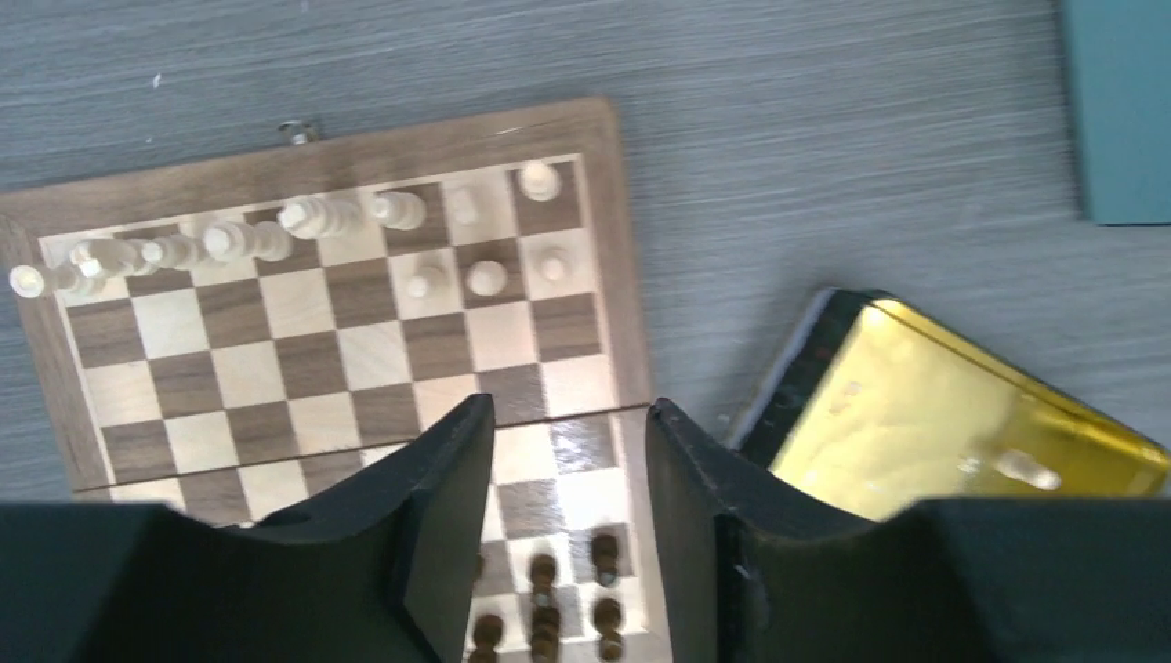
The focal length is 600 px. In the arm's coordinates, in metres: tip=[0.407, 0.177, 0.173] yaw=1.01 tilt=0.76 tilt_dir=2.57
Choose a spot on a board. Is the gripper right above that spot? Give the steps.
Board: at (624, 275)
Going straight down, the gripper lands at: (568, 344)
Gap right in the picture ≈ 0.026 m
Gap up in the picture ≈ 0.032 m
Picture right, in the arm's axes = (cos(yaw), sin(yaw)) = (cos(1.01), sin(1.01)) = (0.532, 0.847)
Picture up, in the arm's axes = (-sin(yaw), cos(yaw)) = (-0.847, 0.532)
Move = gap right × picture right + gap up × picture up = 0.026 × (0.532, 0.847) + 0.032 × (-0.847, 0.532) = (-0.013, 0.039) m
Target = tip + move = (0.407, 0.177) + (-0.013, 0.039) = (0.394, 0.216) m
Length of the move = √((-0.013)² + 0.039²) = 0.041 m
Lined up (within 0.02 m)? 0.041 ≥ 0.02, so no
